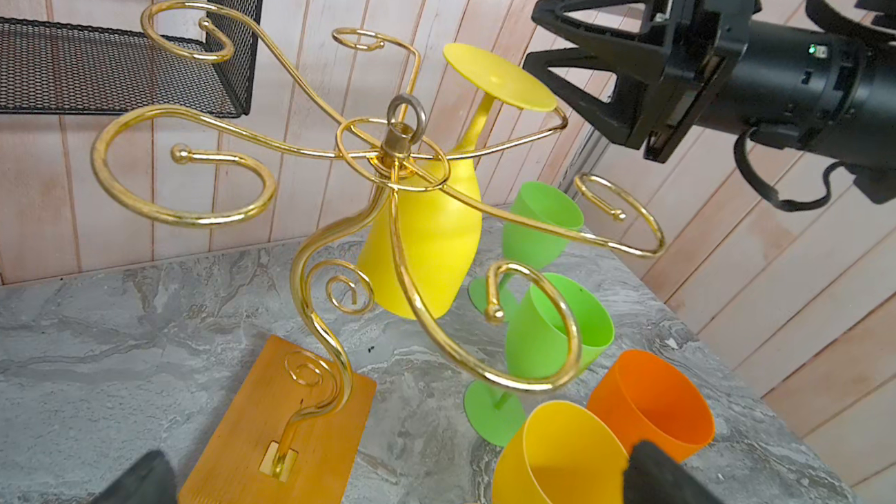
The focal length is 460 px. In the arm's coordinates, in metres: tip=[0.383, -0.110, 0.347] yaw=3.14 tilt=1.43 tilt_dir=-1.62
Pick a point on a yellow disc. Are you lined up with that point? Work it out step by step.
Yellow disc: pixel (501, 79)
Spot straight below the gripper: below the image
Error right in the image ≈ 0.060 m
Error up in the image ≈ 0.212 m
Image right, in the arm's axes = (cos(yaw), sin(yaw)) = (cos(3.14), sin(3.14)) = (-1.000, 0.002)
Image up, in the arm's axes = (-sin(yaw), cos(yaw)) = (-0.002, -1.000)
Move = error right × image right + error up × image up = 0.060 × (-1.000, 0.002) + 0.212 × (-0.002, -1.000) = (-0.060, -0.212) m
Goal = tip + move = (0.383, -0.110) + (-0.060, -0.212) = (0.323, -0.322) m
Distance to move = √((-0.060)² + (-0.212)²) = 0.220 m
Lined up (within 0.02 m)? 0.220 ≥ 0.02, so no
